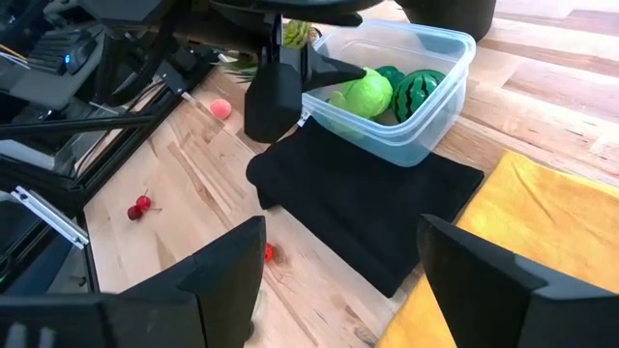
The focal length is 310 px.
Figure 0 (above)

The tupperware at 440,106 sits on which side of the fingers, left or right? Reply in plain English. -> To reach the tupperware at 440,106, the hand has to go right.
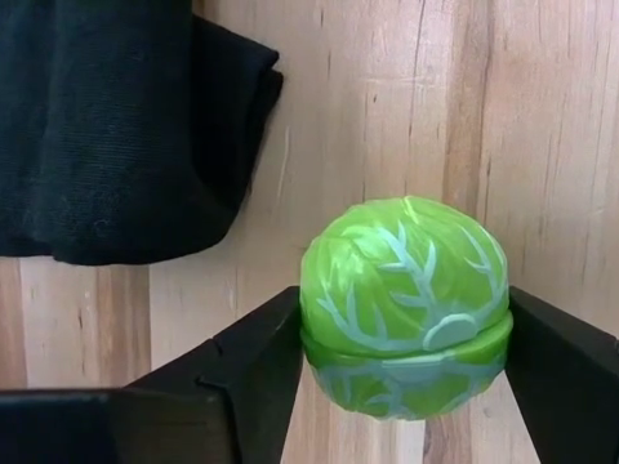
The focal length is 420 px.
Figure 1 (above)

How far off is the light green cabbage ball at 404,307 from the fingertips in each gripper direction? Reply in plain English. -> Seen from the gripper's frame, the fingertips reach the light green cabbage ball at 404,307 by moving 0.4 cm left, 1.7 cm up and 2.9 cm back.
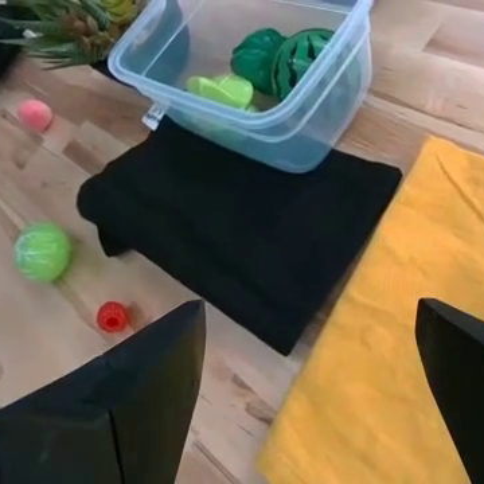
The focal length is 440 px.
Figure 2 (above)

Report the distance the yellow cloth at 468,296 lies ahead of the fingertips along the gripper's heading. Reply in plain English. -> Ignoring sideways offset, the yellow cloth at 468,296 is ahead of the fingertips along the approach axis by 12.5 cm.
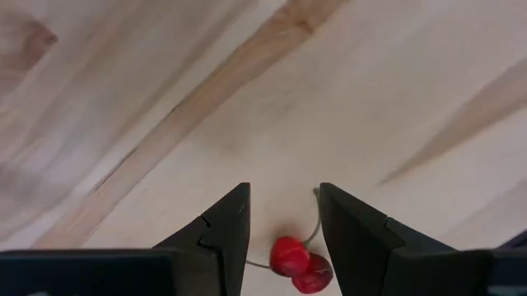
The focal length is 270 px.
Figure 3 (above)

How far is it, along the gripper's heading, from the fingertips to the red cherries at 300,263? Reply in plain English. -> The along-axis distance from the fingertips to the red cherries at 300,263 works out to 1.7 cm.
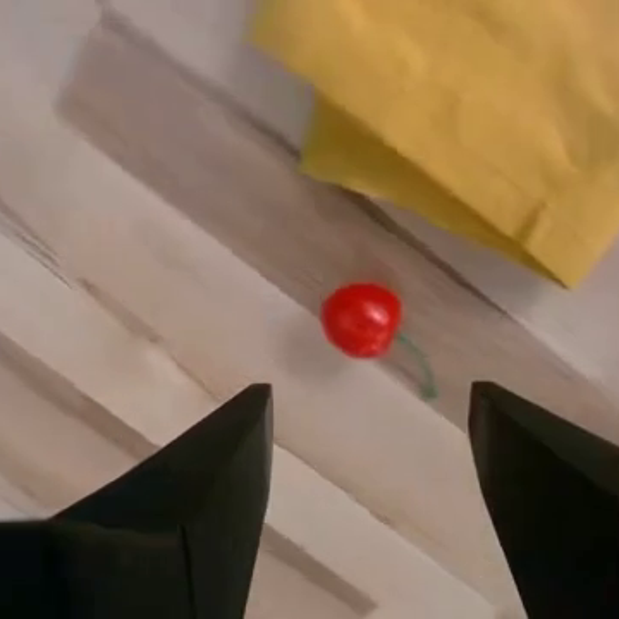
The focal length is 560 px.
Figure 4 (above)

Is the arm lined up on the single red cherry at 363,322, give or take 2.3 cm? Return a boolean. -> True
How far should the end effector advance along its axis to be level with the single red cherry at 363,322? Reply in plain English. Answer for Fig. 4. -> Depth-wise, along the approach, the single red cherry at 363,322 lies in front of the fingers by 6.8 cm.
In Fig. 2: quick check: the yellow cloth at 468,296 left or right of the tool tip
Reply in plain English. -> Compared with the jaws, the yellow cloth at 468,296 is off to the right.
